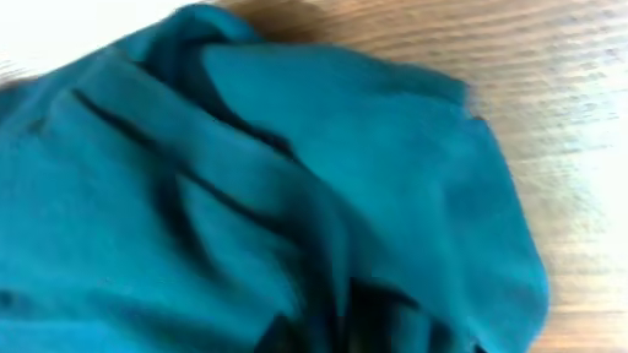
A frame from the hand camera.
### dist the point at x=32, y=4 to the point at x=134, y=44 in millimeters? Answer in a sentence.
The estimated distance from the point at x=134, y=44 to the point at x=32, y=4 is 49 mm.

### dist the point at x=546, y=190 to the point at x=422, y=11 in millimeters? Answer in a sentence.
The estimated distance from the point at x=422, y=11 to the point at x=546, y=190 is 92 mm.

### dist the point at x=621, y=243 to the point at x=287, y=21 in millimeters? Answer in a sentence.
The estimated distance from the point at x=287, y=21 to the point at x=621, y=243 is 172 mm.

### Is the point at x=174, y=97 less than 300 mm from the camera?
Yes.

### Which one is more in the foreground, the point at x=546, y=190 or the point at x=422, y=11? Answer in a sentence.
Between the point at x=422, y=11 and the point at x=546, y=190, the nearer to the camera turns out to be the point at x=422, y=11.

